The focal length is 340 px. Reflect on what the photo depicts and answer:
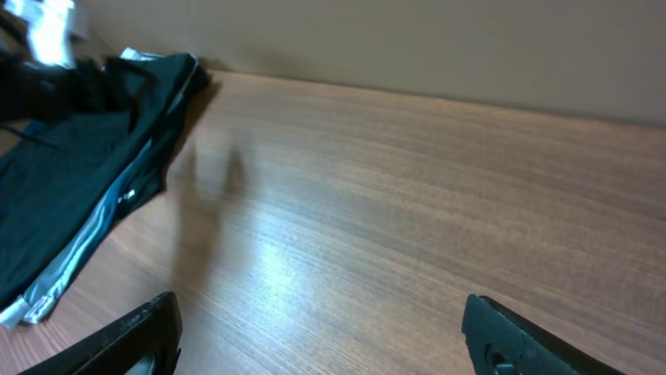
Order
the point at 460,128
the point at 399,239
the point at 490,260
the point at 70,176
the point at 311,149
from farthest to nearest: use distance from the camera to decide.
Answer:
the point at 70,176 > the point at 311,149 > the point at 460,128 > the point at 399,239 > the point at 490,260

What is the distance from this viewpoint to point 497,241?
343 millimetres

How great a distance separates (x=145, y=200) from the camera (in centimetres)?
53.5

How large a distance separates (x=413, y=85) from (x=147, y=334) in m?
0.468

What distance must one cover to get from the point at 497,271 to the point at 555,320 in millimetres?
59

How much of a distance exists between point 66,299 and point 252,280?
11.70 inches

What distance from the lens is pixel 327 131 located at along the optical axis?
502 mm

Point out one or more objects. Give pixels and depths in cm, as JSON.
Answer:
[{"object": "shorts", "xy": [94, 135], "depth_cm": 58.2}]

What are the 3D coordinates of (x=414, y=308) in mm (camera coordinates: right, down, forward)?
(84, 121, 332)

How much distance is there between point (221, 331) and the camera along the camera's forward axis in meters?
0.380

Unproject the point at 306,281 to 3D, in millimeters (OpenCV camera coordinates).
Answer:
(-26, 108, 383)

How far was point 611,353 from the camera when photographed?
0.884 feet

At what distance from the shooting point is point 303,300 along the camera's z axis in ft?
1.217

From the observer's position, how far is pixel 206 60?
0.682 metres

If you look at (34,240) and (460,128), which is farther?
(34,240)

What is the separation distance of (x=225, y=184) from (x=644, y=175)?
50.3cm

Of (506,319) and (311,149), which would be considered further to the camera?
(311,149)

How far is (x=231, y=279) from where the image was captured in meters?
0.413
